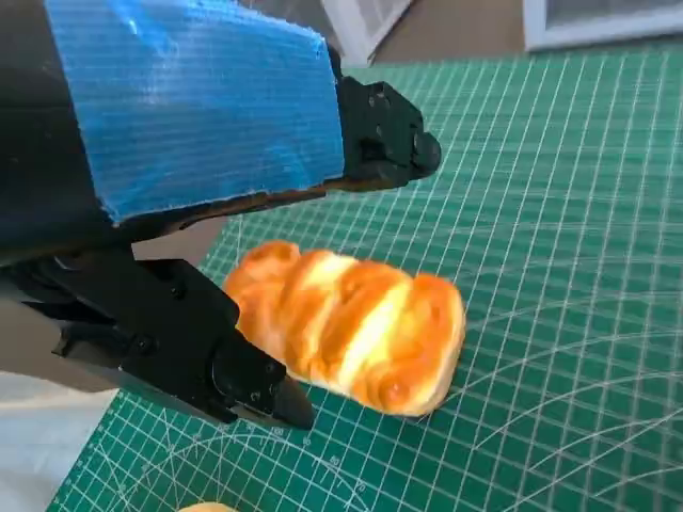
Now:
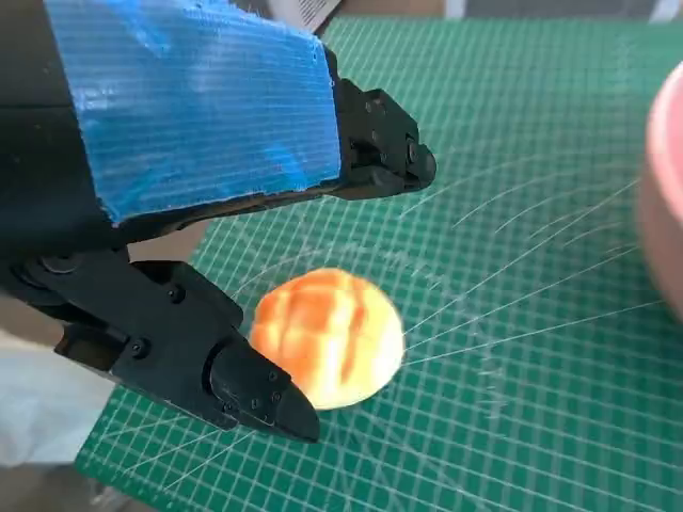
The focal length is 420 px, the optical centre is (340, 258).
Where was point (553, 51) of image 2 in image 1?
[616, 100]
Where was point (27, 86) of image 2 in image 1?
on the gripper
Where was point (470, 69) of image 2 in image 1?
[482, 138]
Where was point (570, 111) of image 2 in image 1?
[638, 212]
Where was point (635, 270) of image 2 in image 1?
out of view
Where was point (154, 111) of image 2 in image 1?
on the gripper
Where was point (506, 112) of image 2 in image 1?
[529, 213]
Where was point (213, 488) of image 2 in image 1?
out of view
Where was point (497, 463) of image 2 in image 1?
out of view
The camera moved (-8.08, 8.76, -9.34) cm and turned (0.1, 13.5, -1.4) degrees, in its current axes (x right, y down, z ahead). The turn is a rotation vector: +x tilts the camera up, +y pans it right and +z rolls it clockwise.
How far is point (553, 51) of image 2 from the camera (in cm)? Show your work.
Same point in image 1: (616, 100)
Lens distortion: small
With the camera's turn undone = (616, 100) rotated by (-0.1, -13.5, 1.4) degrees = (494, 123)
Shift in y = 123 - 51 = 72 px
Pixels from centre = 123 - 258 = -135 px
Depth = (focal length × move down - pixels from centre × move ahead) / shift = (420 × 8.76 - (-135) × (-9.34)) / 72 = (3679.2 - 1260.9) / 72 = 2418.3 / 72 = 33.6 cm
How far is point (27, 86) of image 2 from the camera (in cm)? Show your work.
Same point in image 1: it moves with the camera, so can't triangulate
Estimated depth ≈ 4.9 cm
